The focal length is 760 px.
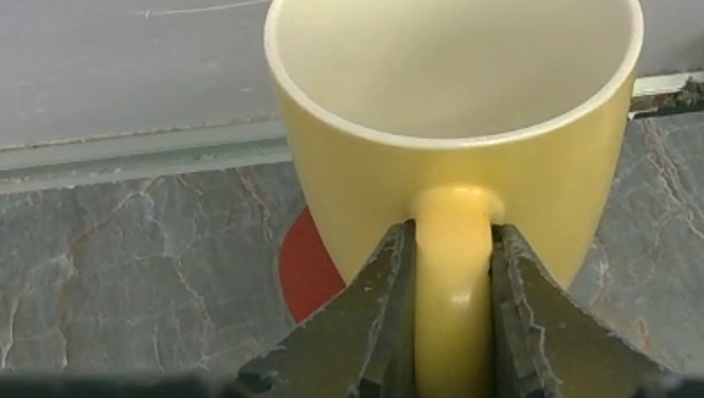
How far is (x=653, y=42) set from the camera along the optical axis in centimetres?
30.8

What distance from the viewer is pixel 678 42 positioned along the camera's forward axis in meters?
0.309

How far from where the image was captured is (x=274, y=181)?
29.4cm

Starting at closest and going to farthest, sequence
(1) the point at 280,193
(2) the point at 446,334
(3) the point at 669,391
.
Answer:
1. (3) the point at 669,391
2. (2) the point at 446,334
3. (1) the point at 280,193

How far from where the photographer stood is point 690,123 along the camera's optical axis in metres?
0.273

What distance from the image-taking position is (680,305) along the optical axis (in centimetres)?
25.1

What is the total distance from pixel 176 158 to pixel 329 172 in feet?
0.692

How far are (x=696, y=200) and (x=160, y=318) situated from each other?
0.196m

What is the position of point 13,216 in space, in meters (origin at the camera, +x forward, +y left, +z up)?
(0.307, 0.126, -0.006)

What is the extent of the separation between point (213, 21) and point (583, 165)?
18.6cm

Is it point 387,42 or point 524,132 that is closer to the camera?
point 524,132

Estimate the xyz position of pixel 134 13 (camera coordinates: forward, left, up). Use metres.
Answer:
(0.286, 0.078, 0.068)

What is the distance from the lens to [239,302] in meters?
0.279

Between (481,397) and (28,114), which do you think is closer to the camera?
(481,397)

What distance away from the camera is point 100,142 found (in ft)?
1.176

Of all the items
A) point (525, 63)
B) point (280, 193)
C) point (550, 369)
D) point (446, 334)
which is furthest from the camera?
point (280, 193)

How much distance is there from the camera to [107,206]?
303 mm

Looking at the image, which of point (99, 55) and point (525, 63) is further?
point (99, 55)

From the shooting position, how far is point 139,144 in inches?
13.99

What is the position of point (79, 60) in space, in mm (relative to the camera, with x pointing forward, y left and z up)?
(312, 105, 55)

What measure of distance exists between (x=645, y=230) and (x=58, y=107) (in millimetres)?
245

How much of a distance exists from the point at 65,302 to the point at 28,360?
0.022m

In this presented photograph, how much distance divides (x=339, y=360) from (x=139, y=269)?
0.224 m
